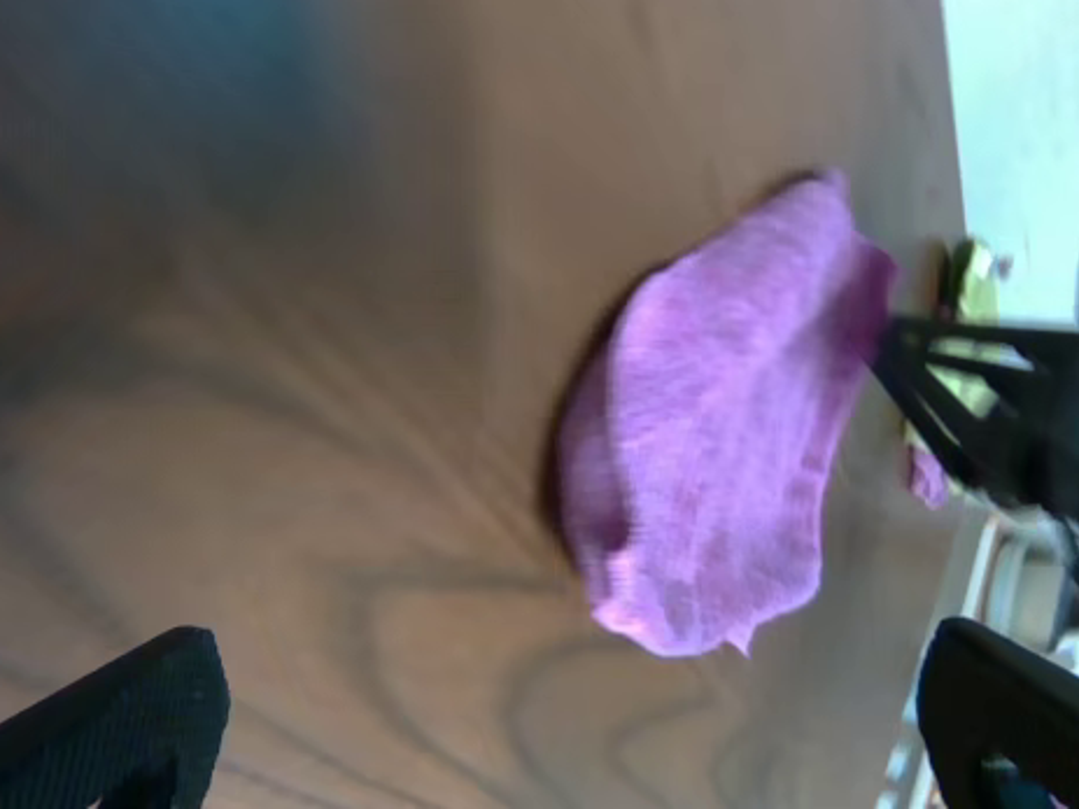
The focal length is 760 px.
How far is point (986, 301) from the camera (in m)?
0.687
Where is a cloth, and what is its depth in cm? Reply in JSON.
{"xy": [716, 392], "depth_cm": 34.5}
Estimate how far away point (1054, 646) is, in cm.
127.2
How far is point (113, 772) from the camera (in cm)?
7.4
